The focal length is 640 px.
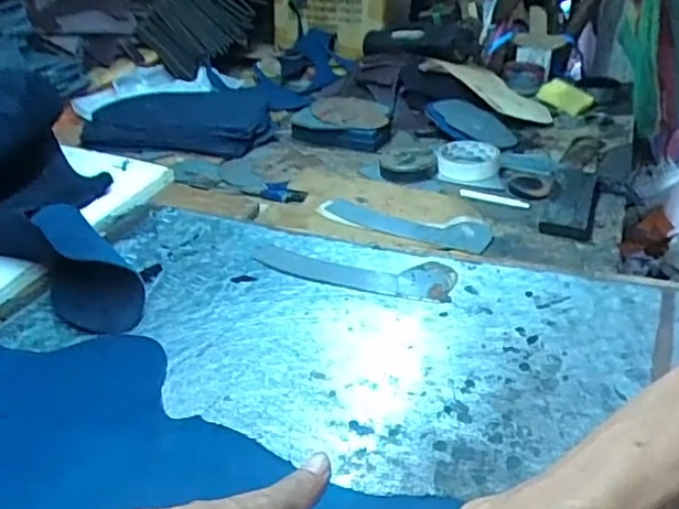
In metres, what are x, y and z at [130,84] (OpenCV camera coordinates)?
(-0.378, -0.308, 1.153)

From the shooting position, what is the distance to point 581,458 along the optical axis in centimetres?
28.3

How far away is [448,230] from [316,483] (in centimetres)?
46.9

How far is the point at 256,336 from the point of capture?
584 mm

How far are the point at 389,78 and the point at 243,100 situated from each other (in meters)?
0.263

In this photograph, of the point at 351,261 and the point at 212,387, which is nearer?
the point at 212,387

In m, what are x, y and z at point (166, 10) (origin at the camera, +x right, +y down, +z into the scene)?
(-0.324, -0.459, 1.198)

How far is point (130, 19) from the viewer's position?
4.068 feet

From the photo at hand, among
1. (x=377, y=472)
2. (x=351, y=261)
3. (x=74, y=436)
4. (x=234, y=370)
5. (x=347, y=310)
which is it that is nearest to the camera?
(x=377, y=472)

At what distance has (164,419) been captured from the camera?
0.500 metres

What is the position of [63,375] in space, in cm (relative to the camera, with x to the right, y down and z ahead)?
(-24.2, 10.6, 55.9)

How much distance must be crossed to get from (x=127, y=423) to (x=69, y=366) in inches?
4.16

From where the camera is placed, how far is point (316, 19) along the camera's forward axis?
4.232 feet

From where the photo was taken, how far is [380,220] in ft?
2.506

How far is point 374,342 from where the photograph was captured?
1.848ft

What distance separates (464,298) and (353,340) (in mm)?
116

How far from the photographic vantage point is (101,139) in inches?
39.26

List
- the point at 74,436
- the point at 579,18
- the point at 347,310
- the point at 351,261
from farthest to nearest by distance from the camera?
1. the point at 579,18
2. the point at 351,261
3. the point at 347,310
4. the point at 74,436

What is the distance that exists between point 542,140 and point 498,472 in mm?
698

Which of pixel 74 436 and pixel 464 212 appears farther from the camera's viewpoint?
pixel 464 212

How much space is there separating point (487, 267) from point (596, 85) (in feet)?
2.238

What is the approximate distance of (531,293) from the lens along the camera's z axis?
0.593 metres

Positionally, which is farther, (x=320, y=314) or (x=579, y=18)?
(x=579, y=18)
